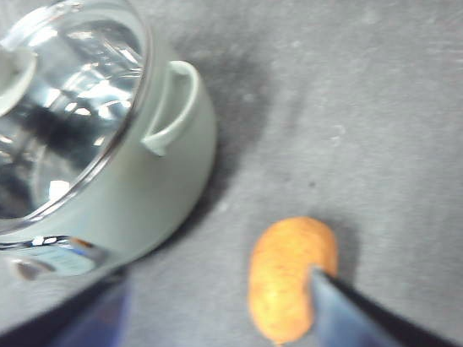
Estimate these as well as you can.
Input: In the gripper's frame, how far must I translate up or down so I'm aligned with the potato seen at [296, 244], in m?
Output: 0.057 m down
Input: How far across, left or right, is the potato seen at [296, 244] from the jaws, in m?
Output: 0.056 m right
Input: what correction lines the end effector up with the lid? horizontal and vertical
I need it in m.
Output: 0.192 m left / 0.010 m up
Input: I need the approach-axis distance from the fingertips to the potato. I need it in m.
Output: 0.130 m
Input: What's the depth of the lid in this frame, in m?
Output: 0.409 m
